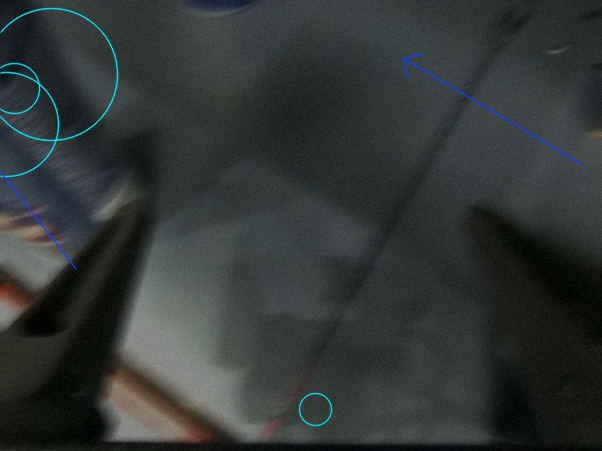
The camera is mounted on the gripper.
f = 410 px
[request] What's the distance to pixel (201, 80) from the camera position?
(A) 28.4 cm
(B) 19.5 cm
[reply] (A) 28.4 cm
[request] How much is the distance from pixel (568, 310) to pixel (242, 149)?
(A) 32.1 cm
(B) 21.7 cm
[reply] (B) 21.7 cm
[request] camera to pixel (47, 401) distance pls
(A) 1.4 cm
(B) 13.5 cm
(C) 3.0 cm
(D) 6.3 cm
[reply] (D) 6.3 cm
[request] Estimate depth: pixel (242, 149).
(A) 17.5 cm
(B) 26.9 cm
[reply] (B) 26.9 cm
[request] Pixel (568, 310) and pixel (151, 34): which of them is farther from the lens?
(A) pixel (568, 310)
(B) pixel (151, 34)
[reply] (B) pixel (151, 34)
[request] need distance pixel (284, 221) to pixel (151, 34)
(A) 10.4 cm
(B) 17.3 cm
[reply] (B) 17.3 cm
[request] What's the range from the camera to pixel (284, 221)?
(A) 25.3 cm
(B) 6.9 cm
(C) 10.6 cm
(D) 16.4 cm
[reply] (A) 25.3 cm
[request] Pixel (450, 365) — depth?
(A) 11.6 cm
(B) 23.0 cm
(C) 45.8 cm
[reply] (B) 23.0 cm
